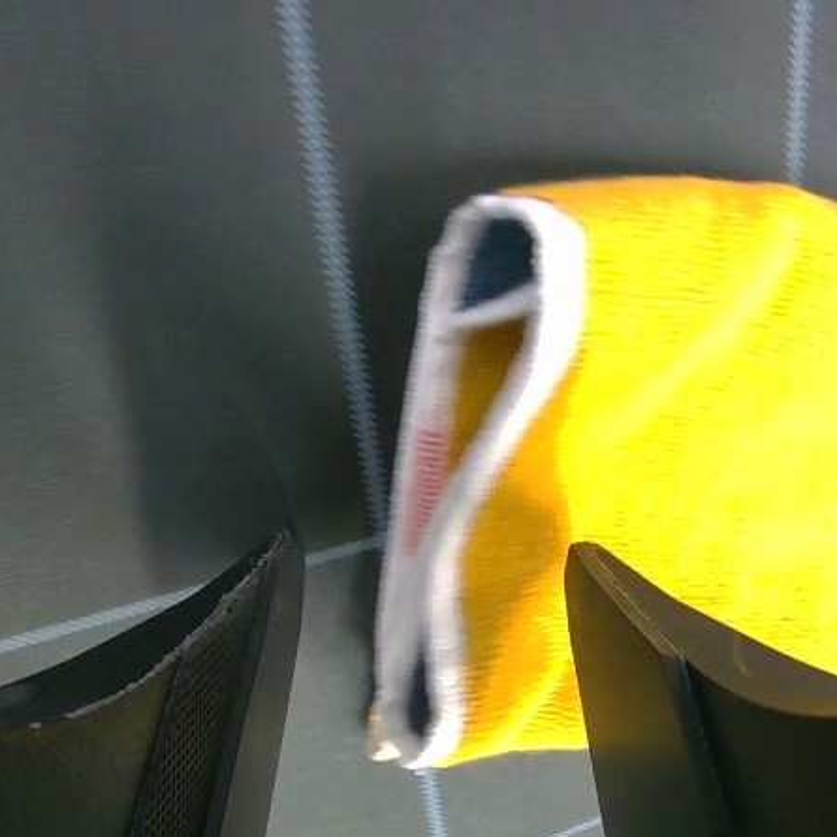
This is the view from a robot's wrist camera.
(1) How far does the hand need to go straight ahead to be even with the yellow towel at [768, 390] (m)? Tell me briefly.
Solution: 0.029 m more.
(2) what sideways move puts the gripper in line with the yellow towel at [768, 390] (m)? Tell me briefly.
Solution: 0.072 m to the right or so.
